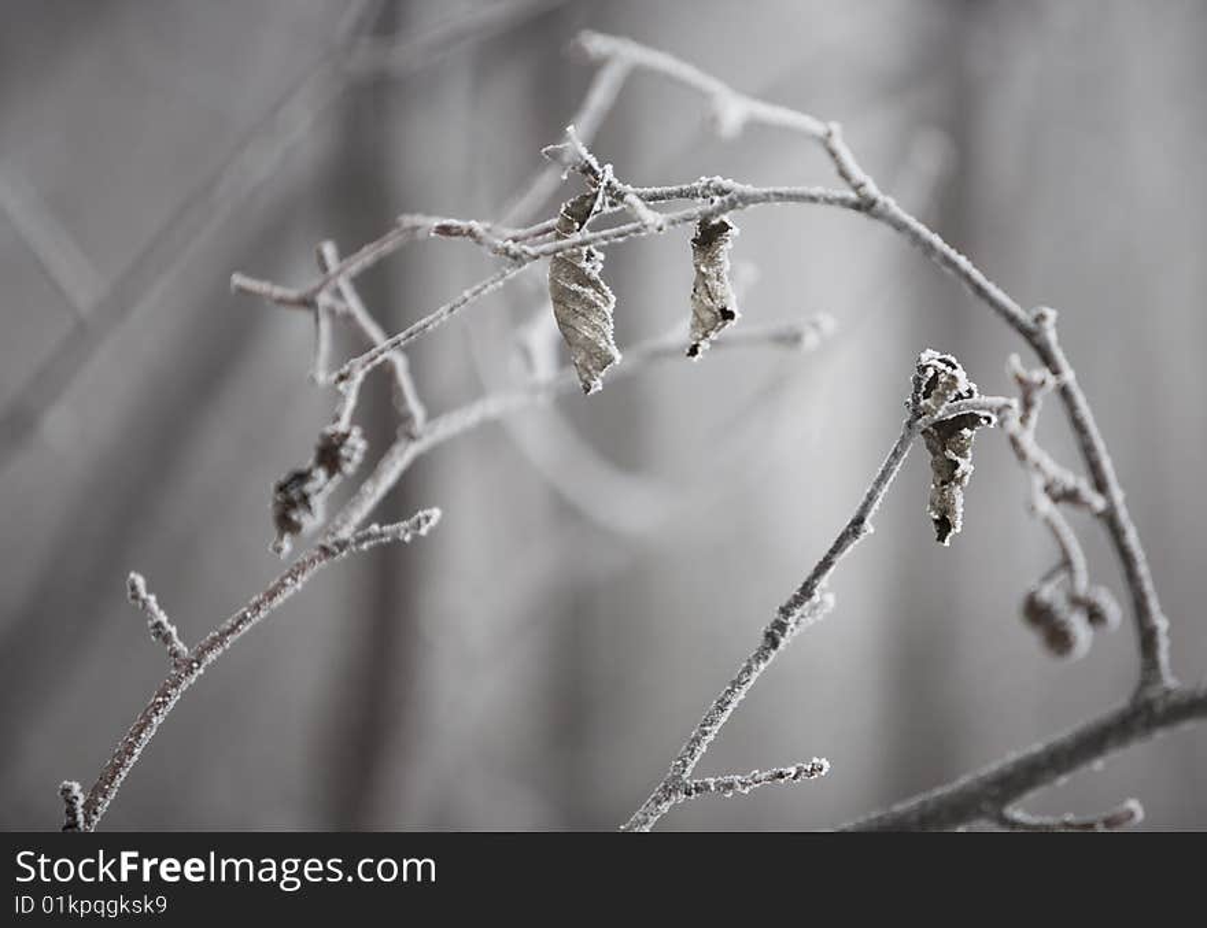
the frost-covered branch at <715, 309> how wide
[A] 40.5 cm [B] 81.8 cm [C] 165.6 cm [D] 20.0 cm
D
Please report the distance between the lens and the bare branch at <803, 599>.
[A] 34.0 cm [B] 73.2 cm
A
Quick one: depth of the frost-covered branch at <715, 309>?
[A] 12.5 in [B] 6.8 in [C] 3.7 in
A
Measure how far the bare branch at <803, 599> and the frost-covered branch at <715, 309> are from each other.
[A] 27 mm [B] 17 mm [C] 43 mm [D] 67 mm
D
